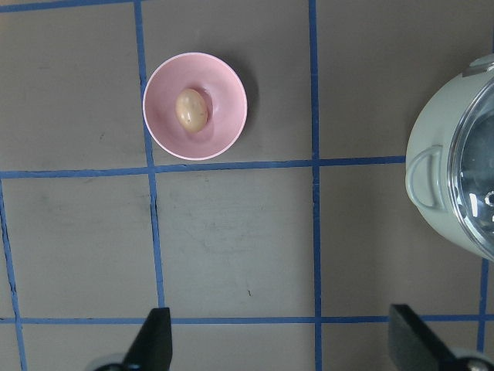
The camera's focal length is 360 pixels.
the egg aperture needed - 2.1 inches.
